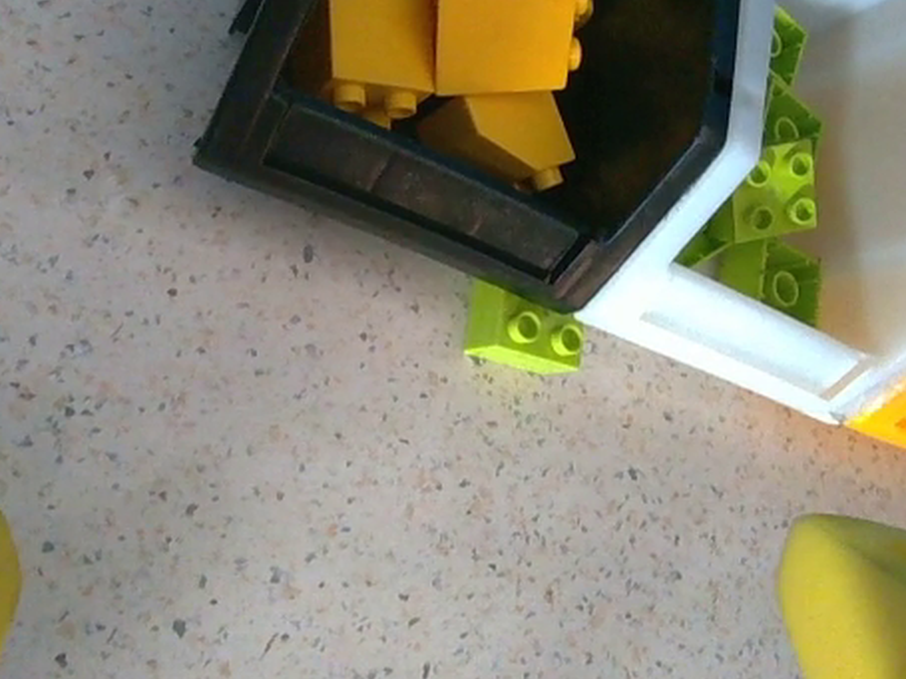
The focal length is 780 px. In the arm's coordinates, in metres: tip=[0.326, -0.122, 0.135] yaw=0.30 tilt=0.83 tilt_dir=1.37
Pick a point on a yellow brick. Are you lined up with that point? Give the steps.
Yellow brick: pixel (506, 4)
Going straight down, the gripper lands at: (174, 497)
Offset right in the picture ≈ 0.069 m
Offset up in the picture ≈ 0.132 m
Picture right, in the arm's axes = (cos(yaw), sin(yaw)) = (cos(0.30), sin(0.30)) = (0.955, 0.296)
Picture up, in the arm's axes = (-sin(yaw), cos(yaw)) = (-0.296, 0.955)
Move = offset right × picture right + offset up × picture up = 0.069 × (0.955, 0.296) + 0.132 × (-0.296, 0.955) = (0.027, 0.146) m
New position = tip + move = (0.326, -0.122) + (0.027, 0.146) = (0.353, 0.024) m
Length of the move = √(0.027² + 0.146²) = 0.148 m
Lined up (within 0.02 m)? 0.148 ≥ 0.02, so no
